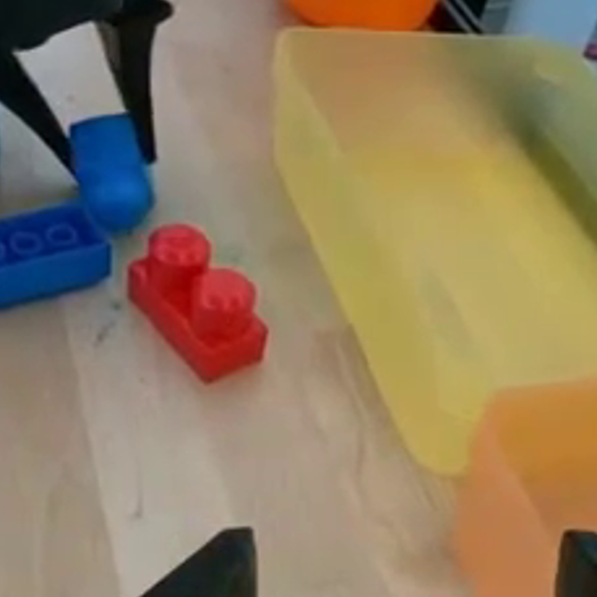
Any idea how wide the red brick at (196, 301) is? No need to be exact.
42 millimetres
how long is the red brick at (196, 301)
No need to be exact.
65 millimetres
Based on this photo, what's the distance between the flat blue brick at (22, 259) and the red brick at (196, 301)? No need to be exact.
77 millimetres
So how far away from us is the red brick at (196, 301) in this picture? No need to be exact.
342 millimetres
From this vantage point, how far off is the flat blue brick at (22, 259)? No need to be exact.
351 millimetres
